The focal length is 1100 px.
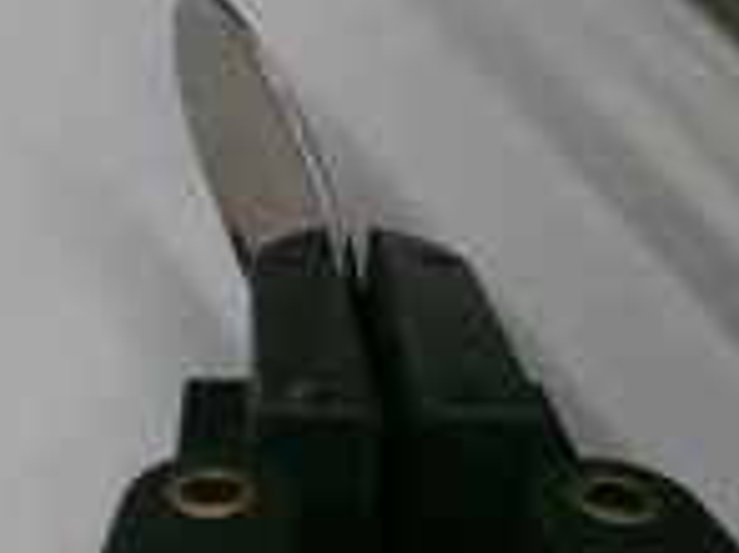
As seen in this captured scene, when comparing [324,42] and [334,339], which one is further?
[324,42]

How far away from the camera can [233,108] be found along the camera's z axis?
0.415ft

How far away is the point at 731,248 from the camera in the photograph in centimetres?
14.3

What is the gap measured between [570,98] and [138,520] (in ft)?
0.339

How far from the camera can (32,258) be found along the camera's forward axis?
138mm

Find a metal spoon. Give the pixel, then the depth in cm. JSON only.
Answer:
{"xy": [248, 123], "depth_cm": 12.3}

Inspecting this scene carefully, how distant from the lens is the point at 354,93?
15.1 cm

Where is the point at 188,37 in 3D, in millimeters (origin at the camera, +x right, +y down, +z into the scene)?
(-24, -32, 143)

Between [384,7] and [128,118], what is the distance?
40mm

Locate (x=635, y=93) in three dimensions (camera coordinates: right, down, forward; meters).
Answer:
(0.036, -0.025, 0.153)

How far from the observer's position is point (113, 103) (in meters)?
0.149

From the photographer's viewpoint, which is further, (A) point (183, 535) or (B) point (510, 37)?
(B) point (510, 37)

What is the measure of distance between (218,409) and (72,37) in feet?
0.287

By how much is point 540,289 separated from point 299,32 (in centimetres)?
5.0

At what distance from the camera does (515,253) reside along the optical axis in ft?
0.463

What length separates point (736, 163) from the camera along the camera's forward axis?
0.489ft

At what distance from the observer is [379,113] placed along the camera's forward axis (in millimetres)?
150

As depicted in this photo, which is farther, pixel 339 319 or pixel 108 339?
pixel 108 339
